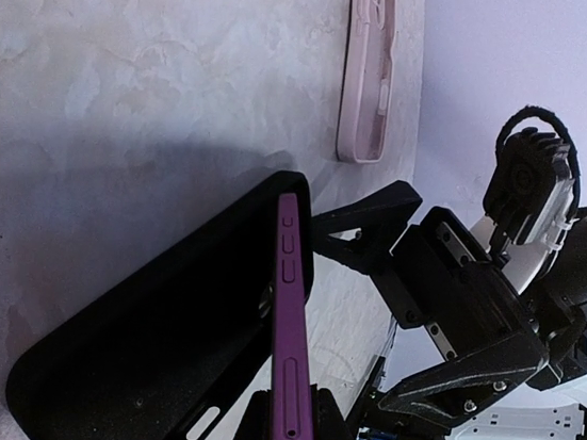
how far the surface at (561, 329) from the surface at (313, 56)
Tell me briefly. ~9.3 in
how far the surface at (23, 98) from the surface at (566, 2)
Tell me briefly. ~26.6 in
how far the surface at (348, 438) from the surface at (87, 199)
Tell me briefly. ~3.3 in
